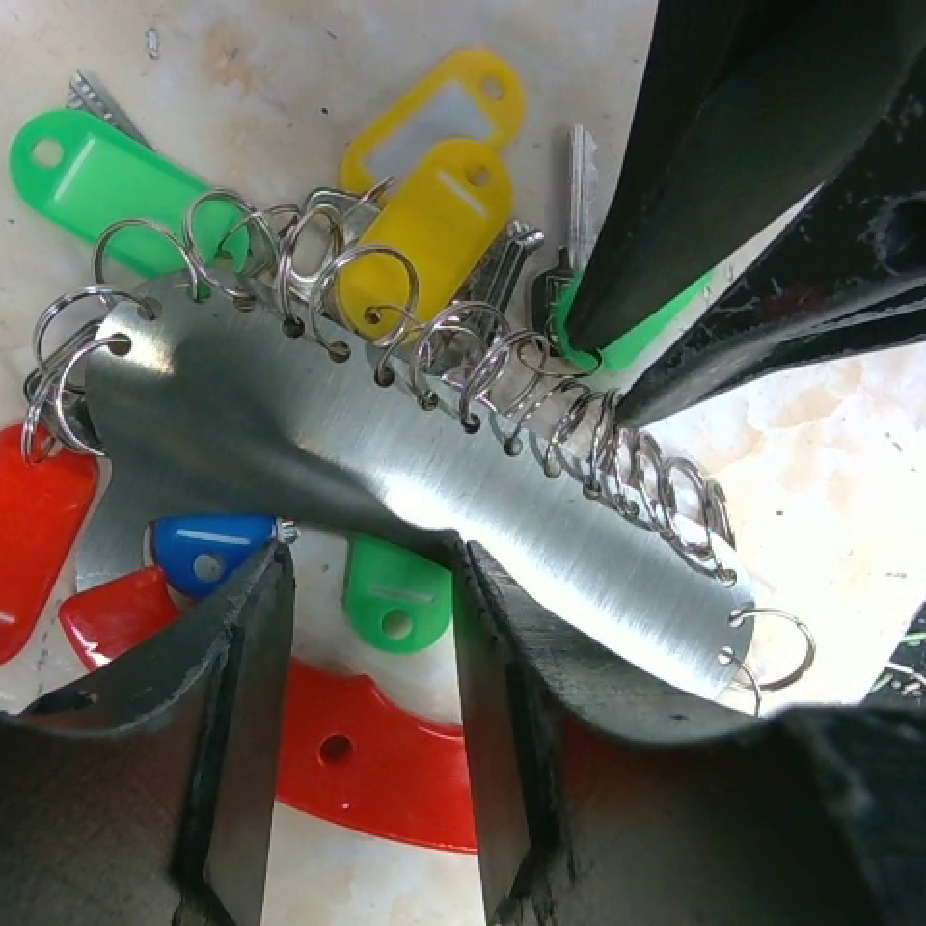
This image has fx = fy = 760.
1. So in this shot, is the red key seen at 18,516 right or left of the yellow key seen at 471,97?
left
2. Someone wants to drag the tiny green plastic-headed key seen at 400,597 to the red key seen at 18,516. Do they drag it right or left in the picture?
left
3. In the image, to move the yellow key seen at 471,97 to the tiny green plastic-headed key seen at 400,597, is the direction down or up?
down
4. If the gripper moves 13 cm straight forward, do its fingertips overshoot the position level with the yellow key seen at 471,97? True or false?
true
